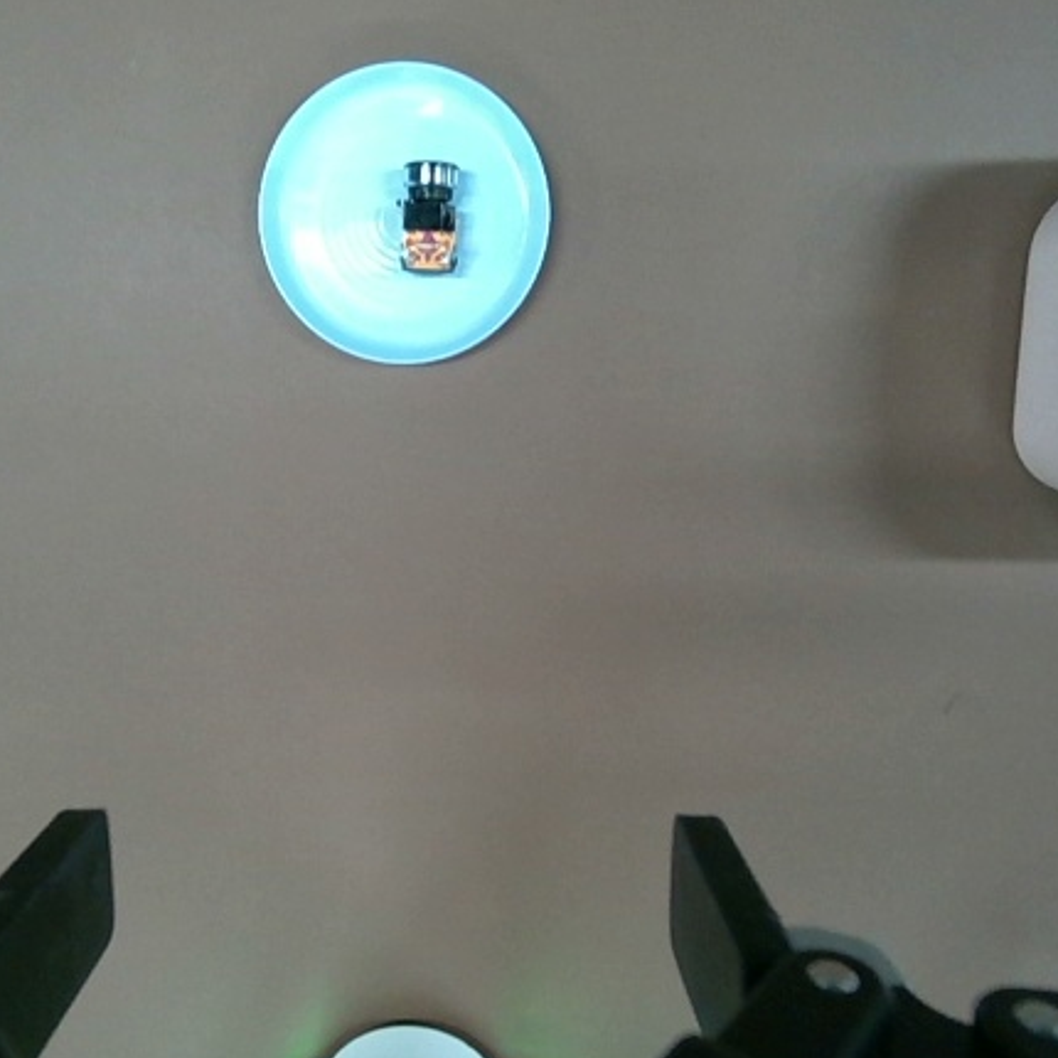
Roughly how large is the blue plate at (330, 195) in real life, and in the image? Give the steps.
Actual size ~ 18.5 cm
Edges: (404, 62), (404, 362)
Size in the image = 362 - 62 = 300 px
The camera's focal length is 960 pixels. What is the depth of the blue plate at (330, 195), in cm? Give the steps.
Distance from the camera = focal length * actual size / size in the image = 960 * 18.5 / 300 = 59.2 cm
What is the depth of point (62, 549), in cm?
66.9
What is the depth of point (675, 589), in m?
0.655
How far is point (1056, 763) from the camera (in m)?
0.665
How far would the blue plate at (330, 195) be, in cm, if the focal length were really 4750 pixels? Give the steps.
Distance from the camera = focal length * actual size / size in the image = 4750 * 18.5 / 300 = 292.9 cm
